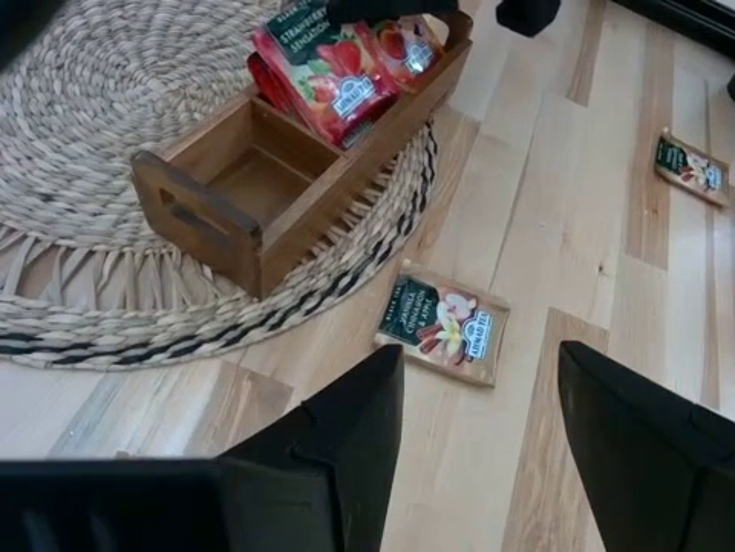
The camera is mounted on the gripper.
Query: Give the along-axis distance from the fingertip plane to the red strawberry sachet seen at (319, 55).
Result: 22 centimeters
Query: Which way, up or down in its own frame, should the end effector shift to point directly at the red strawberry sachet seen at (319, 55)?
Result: up
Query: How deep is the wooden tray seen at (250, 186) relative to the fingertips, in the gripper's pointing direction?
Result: 21 centimeters
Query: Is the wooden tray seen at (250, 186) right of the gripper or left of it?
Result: left
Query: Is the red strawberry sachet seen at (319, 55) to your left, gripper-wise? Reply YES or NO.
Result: YES
